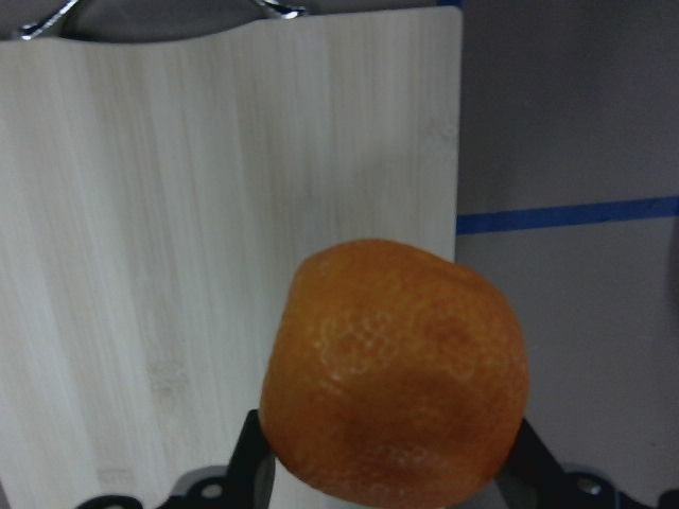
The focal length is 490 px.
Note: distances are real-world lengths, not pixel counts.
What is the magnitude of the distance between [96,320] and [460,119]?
19.4 cm

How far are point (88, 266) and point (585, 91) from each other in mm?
237

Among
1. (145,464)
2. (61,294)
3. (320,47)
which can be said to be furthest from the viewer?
(145,464)

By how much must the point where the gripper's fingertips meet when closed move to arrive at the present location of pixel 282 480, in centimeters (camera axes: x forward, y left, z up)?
(11.1, 4.5, -6.6)

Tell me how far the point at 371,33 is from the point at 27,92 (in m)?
0.143

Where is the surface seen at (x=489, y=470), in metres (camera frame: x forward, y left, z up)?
(0.127, -0.038, -0.055)

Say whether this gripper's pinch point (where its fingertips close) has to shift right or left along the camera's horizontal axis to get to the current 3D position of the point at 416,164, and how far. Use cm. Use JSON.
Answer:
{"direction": "right", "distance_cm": 2.0}

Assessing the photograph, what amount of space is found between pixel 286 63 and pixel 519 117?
104mm

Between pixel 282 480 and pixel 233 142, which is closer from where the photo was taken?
pixel 233 142

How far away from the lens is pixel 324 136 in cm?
21.1

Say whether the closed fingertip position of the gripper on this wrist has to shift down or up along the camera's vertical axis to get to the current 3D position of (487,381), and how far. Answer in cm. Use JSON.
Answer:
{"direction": "up", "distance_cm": 2.7}

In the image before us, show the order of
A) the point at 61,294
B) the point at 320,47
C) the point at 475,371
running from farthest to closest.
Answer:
the point at 61,294, the point at 320,47, the point at 475,371

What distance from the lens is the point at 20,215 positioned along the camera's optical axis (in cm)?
21.7

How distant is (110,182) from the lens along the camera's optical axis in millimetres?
214

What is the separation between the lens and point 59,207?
21.7 centimetres

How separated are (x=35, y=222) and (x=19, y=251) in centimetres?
1.7

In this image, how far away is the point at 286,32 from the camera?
0.648ft

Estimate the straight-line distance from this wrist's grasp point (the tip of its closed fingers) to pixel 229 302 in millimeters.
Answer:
106

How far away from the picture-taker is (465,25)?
8.05 inches

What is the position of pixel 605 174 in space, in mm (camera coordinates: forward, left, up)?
(229, -122, 38)

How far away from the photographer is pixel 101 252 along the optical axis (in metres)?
0.224

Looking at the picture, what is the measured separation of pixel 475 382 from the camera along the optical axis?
120mm

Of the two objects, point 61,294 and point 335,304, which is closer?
point 335,304

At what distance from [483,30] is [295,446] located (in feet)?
0.585

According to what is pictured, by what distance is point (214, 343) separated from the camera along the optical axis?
24.2cm

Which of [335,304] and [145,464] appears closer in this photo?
[335,304]

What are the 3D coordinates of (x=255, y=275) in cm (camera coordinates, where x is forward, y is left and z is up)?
(23.1, 4.1, -0.9)
